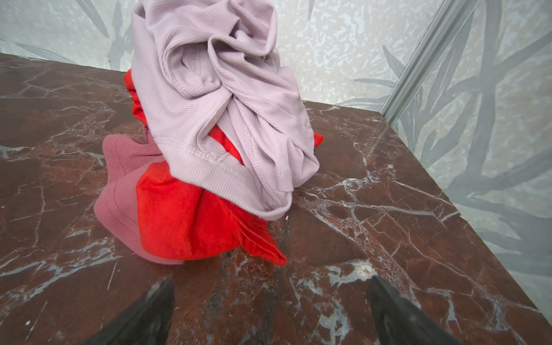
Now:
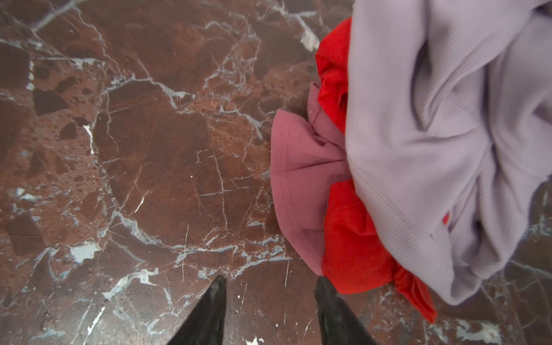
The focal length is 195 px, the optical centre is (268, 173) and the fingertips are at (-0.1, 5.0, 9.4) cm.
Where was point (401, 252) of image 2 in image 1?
[179, 169]
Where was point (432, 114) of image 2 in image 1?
[171, 78]
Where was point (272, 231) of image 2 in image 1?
[100, 235]
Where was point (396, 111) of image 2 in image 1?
[159, 87]
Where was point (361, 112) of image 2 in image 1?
[144, 99]
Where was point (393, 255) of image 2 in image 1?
[177, 177]
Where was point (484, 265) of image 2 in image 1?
[278, 178]
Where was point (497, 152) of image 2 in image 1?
[237, 97]
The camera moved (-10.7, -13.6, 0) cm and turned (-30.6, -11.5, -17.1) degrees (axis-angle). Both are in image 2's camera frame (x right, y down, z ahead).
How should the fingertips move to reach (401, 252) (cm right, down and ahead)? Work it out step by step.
Same point in image 1: (179, 169)
Lens distortion: small
Corrected for the turn = (179, 169) rotated by (30.6, 11.5, 17.1) degrees = (233, 32)
Parallax in y = 32 - 252 = -220 px
Pixels from centre = 32 - 173 = -141 px
Depth = (focal length · move down - pixels from centre · move ahead) / parallax = (195 · (-13.6) - (-141) · 0) / (-220) = (-2652 - 0) / (-220) = -2652 / (-220) = 12.1 cm
Right of the camera ≈ 8.3 cm
Down from the camera ≈ 4.6 cm
Offset = (right, down, depth) - fingertips = (8.3, 4.6, 12.1) - (-0.1, 5.0, 9.4) = (8.4, -0.4, 2.7) cm
Would the fingertips close on that exact spot? no
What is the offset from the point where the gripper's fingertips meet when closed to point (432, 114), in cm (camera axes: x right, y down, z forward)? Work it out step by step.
Same point in image 1: (171, 78)
Lens distortion: small
Corrected for the turn = (171, 78) rotated by (30.6, 11.5, 17.1) degrees = (240, -141)
Parallax in y = -141 - 114 = -255 px
Pixels from centre = -141 - 173 = -314 px
Depth = (focal length · move down - pixels from centre · move ahead) / parallax = (195 · (-13.6) - (-314) · 0) / (-255) = (-2652 - 0) / (-255) = -2652 / (-255) = 10.4 cm
Right of the camera ≈ 8.8 cm
Down from the camera ≈ -3.0 cm
Offset = (right, down, depth) - fingertips = (8.8, -3.0, 10.4) - (-0.1, 5.0, 9.4) = (8.9, -8.0, 1.0) cm
Would the fingertips close on that exact spot? no
